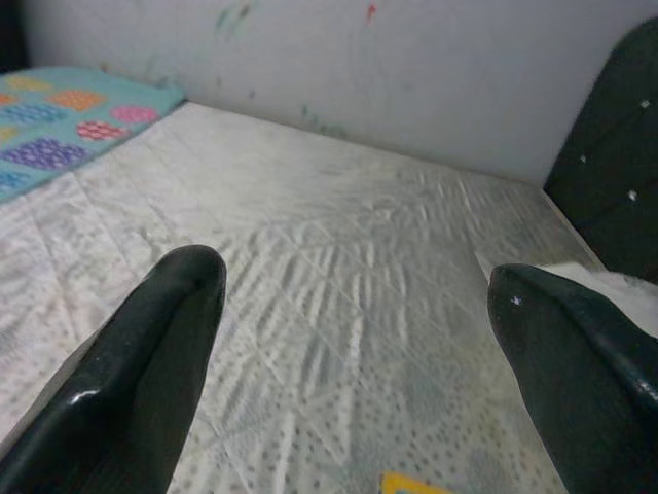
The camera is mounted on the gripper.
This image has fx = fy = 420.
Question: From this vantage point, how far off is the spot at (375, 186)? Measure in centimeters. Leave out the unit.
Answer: 109.1

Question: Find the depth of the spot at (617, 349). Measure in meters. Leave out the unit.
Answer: 0.064

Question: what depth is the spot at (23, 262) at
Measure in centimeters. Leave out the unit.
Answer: 60.3

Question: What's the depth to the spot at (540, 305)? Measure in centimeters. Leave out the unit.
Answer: 8.1

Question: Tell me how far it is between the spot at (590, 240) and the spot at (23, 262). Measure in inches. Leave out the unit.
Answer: 46.0

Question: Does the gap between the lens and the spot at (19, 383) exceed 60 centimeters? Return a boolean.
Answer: False

